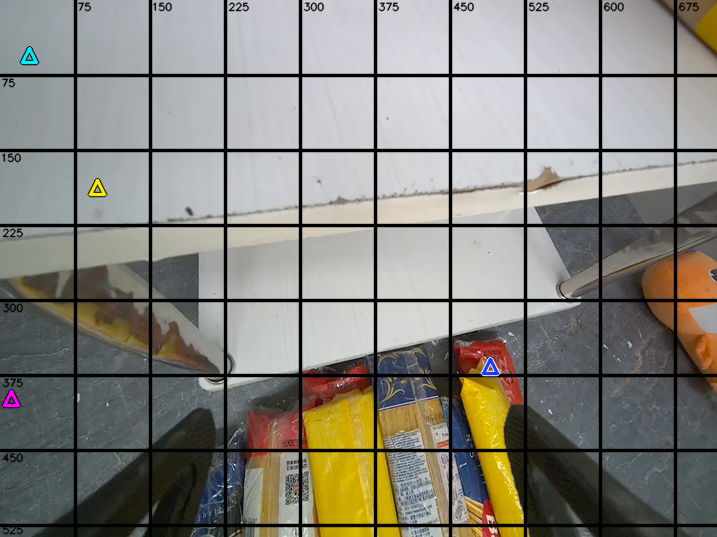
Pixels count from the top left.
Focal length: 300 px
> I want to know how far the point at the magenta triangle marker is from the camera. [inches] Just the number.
13.4
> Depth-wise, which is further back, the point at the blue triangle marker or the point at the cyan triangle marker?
point at the blue triangle marker
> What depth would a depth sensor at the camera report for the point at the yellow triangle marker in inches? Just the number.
3.0
